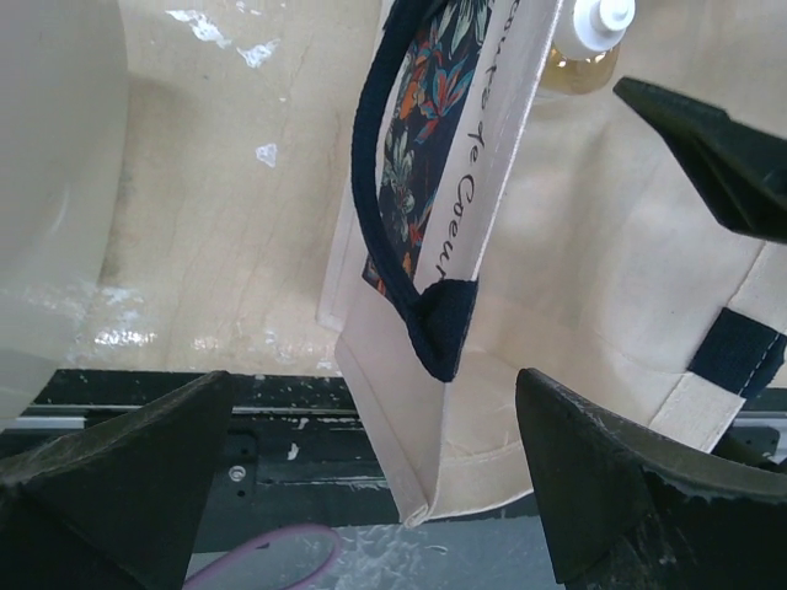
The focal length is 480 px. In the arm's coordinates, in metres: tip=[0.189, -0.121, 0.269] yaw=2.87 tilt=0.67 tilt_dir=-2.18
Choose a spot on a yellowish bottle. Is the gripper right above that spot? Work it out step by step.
Yellowish bottle: pixel (592, 27)
Spot straight below the gripper: (306, 266)
Error right in the picture ≈ 0.118 m
Error up in the picture ≈ 0.132 m
Picture right, in the arm's axes = (cos(yaw), sin(yaw)) = (cos(2.87), sin(2.87)) = (-0.963, 0.268)
Picture up, in the arm's axes = (-sin(yaw), cos(yaw)) = (-0.268, -0.963)
Move = error right × picture right + error up × picture up = 0.118 × (-0.963, 0.268) + 0.132 × (-0.268, -0.963) = (-0.149, -0.095) m
Target = tip + move = (0.189, -0.121) + (-0.149, -0.095) = (0.040, -0.216) m
Distance to move = √((-0.149)² + (-0.095)²) = 0.177 m
Lined up (within 0.02 m)? 0.177 ≥ 0.02, so no
